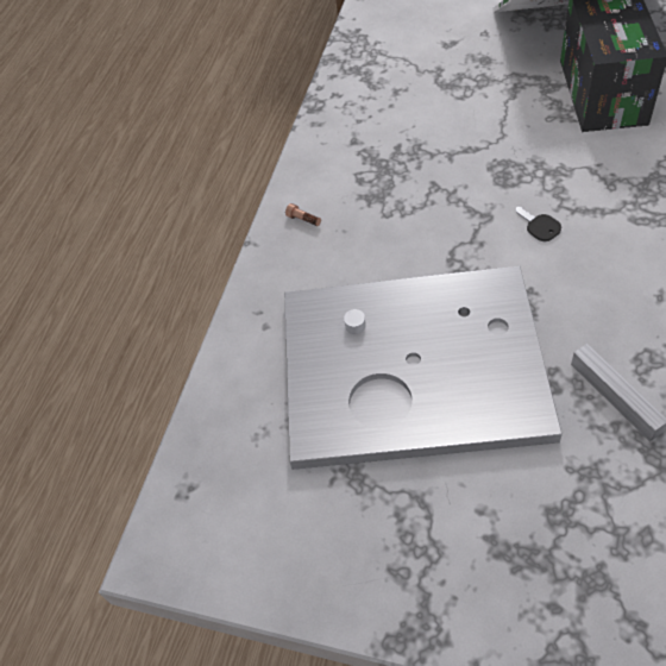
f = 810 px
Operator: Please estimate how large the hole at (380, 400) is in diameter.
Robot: about 4.5 cm
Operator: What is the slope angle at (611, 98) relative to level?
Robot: about 90°
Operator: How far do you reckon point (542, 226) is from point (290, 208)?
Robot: about 21.1 cm
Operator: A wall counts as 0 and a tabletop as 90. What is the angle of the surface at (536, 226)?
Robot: about 89°
